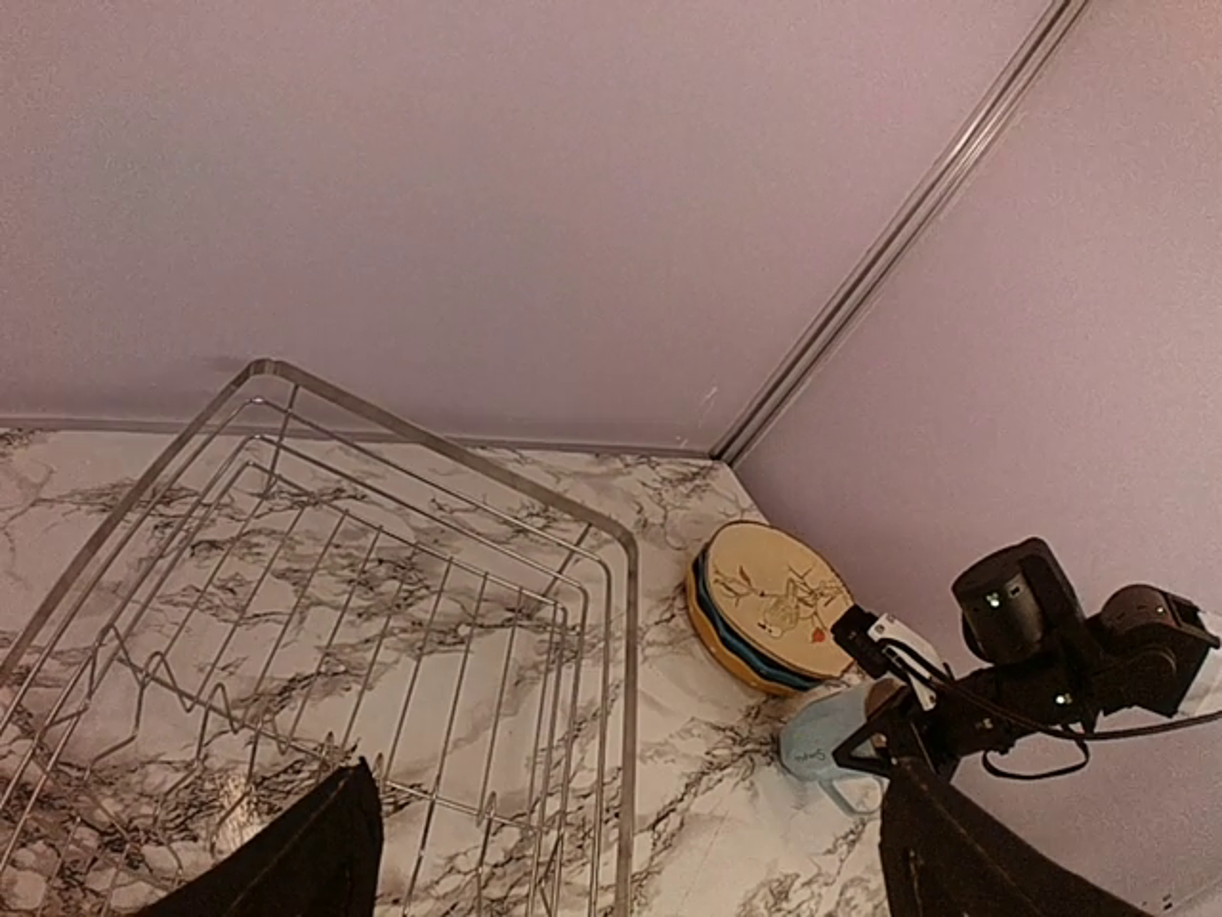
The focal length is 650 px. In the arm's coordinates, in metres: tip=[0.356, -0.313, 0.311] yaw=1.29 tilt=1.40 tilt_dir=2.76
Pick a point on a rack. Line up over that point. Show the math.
Rack: pixel (325, 587)
Spot straight below the gripper: below the picture
Offset right in the picture: about -0.076 m
Offset up in the picture: about 0.252 m
Picture right, in the arm's axes = (cos(yaw), sin(yaw)) = (cos(1.29), sin(1.29)) = (0.277, 0.961)
Picture up, in the arm's axes = (-sin(yaw), cos(yaw)) = (-0.961, 0.277)
Move = offset right * picture right + offset up * picture up = -0.076 * (0.277, 0.961) + 0.252 * (-0.961, 0.277) = (-0.263, -0.003) m
Target = tip + move = (0.356, -0.313) + (-0.263, -0.003) = (0.093, -0.316) m
Distance to move = sqrt((-0.263)^2 + (-0.003)^2) = 0.263 m
Lined up before the move (within 0.02 m)? 0.263 >= 0.02, so no
